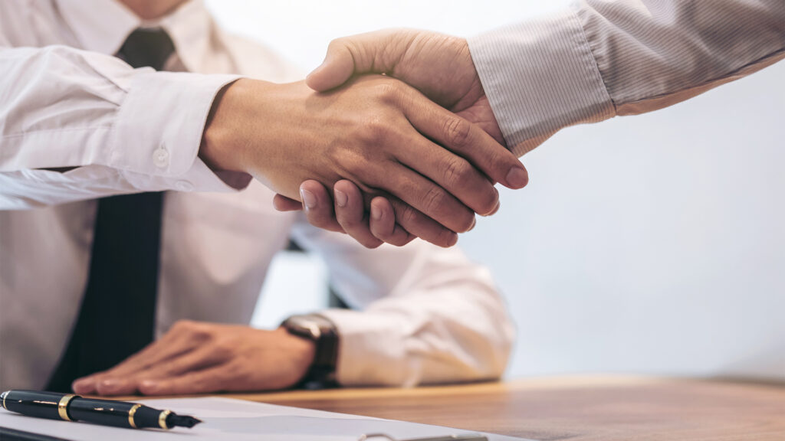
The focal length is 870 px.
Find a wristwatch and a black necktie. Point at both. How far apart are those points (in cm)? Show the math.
Wristwatch: pixel (323, 345), depth ≈ 84.6 cm
Black necktie: pixel (119, 261), depth ≈ 88.6 cm
Gap across the image ≈ 22.6 cm
Depth gap = 88.6 − 84.6 = 4.0 cm
Straight-line distance = √(gap across the image² + depth gap²) = √(22.6² + 4.0²) = 23.0 cm
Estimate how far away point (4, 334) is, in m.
0.913
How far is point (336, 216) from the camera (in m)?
0.701
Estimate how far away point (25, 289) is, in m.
0.922
